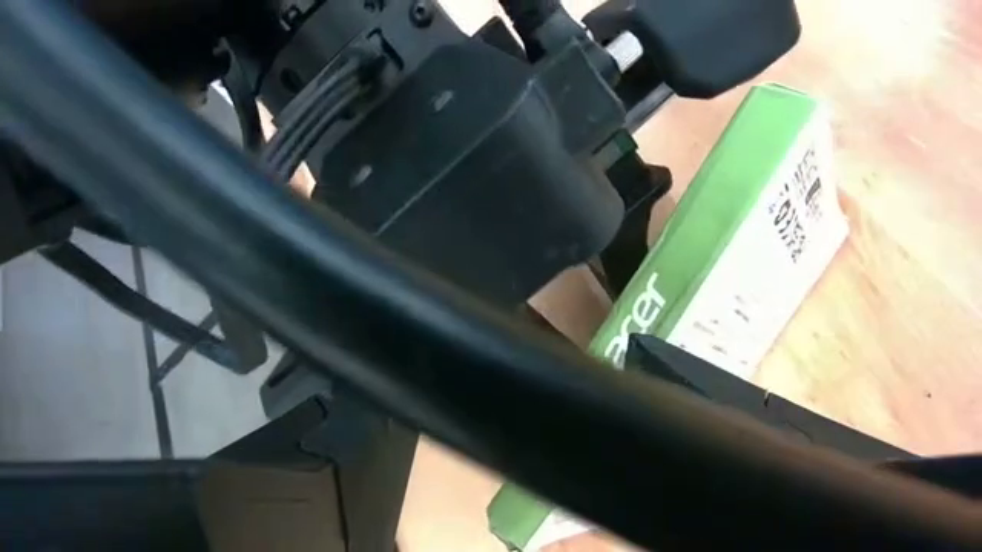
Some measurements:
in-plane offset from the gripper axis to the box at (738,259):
right by 4.8 centimeters, then up by 1.8 centimeters
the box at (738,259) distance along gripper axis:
1.6 centimeters
